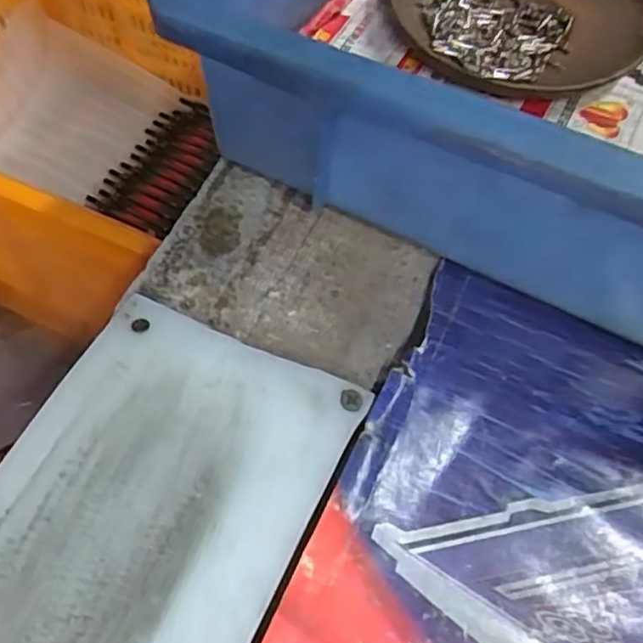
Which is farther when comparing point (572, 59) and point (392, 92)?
point (572, 59)

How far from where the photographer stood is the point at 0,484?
198 mm

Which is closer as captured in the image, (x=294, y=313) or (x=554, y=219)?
(x=554, y=219)

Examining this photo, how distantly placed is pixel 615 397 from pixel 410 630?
10.6 centimetres

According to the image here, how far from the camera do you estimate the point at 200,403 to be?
0.710ft

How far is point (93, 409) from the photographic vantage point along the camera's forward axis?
212 mm

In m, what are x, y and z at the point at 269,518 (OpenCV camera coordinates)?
(-0.016, 0.059, 0.198)

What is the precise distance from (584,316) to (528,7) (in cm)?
16.6

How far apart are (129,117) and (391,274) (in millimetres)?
624

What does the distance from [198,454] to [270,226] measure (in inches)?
3.88

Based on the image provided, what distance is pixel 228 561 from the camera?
0.627ft

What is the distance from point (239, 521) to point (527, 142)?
0.135m

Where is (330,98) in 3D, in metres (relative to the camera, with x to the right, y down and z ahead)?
(0.003, -0.067, 0.199)

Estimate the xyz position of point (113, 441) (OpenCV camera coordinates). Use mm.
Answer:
(-66, 38, 207)

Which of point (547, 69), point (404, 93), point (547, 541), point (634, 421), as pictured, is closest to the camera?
point (404, 93)

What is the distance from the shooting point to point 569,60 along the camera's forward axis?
0.305 metres

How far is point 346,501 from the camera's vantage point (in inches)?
8.13

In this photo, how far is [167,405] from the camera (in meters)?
0.215

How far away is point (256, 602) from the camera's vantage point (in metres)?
0.188

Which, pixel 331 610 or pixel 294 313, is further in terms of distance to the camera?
pixel 294 313

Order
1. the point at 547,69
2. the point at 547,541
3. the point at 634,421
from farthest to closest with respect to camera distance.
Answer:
the point at 547,69 → the point at 634,421 → the point at 547,541

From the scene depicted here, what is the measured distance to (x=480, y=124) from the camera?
0.187 meters

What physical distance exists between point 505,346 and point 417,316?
32 millimetres
